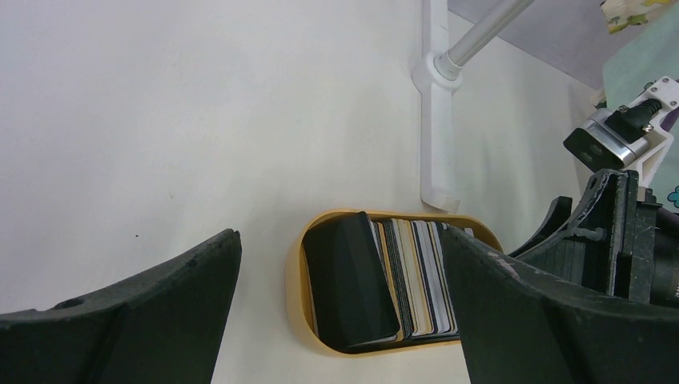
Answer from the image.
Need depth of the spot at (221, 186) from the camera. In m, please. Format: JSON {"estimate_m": 0.272}
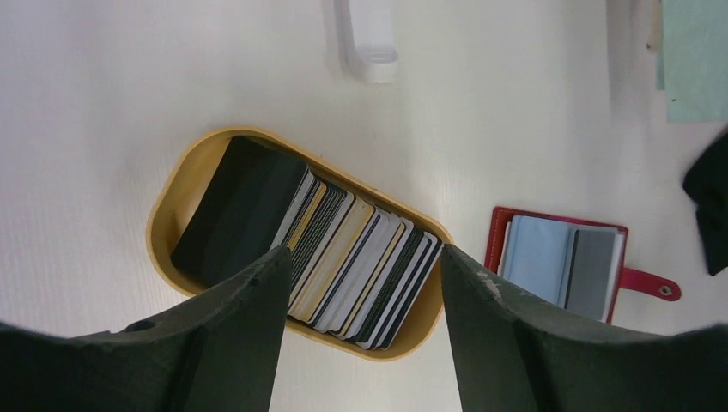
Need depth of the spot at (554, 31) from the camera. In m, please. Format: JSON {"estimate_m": 0.316}
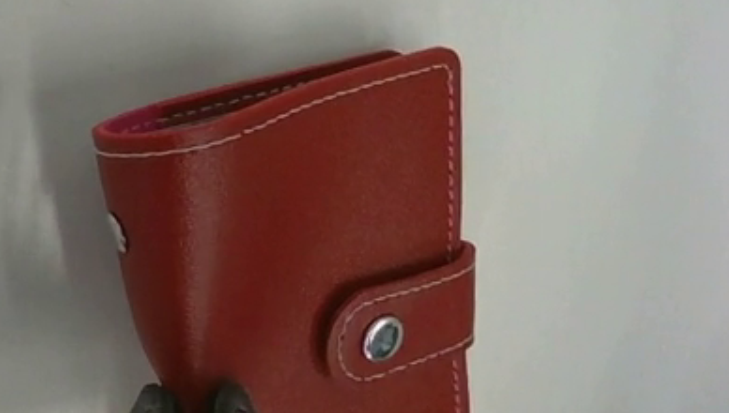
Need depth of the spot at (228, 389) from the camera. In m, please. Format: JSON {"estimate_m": 0.131}
